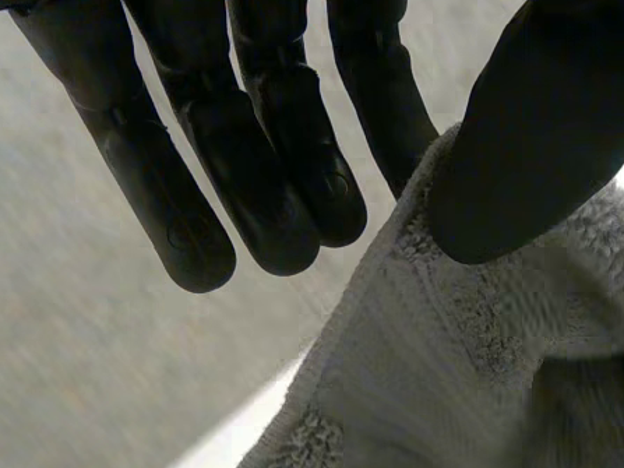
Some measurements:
Question: Which one's further back, the surface at (465,37) or the surface at (21,208)? Tell me briefly.
Answer: The surface at (465,37) sits farther back.

Question: What's the length of the vector from the surface at (88,436) to the surface at (10,143)? Tell me briefly.
Answer: Roughly 0.357 m in a straight line.

Question: For this photo, is the surface at (450,64) or the surface at (88,436) closer to the camera? Tell me briefly.
Answer: The surface at (88,436) is closer.

Question: 1 m — is the surface at (10,143) closer than that to the camera? True or false?
Answer: true

